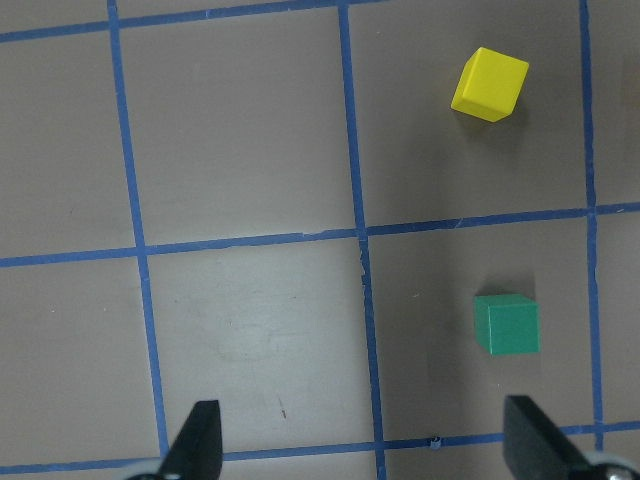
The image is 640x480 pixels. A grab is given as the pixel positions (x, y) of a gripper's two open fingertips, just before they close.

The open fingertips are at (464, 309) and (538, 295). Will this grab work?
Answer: Yes

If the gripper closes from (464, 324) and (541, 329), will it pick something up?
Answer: Yes

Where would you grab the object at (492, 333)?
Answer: [[489, 358], [514, 282]]

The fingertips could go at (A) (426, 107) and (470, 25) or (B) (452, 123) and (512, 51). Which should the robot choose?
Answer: B

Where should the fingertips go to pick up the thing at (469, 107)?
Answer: [[450, 77], [519, 101]]

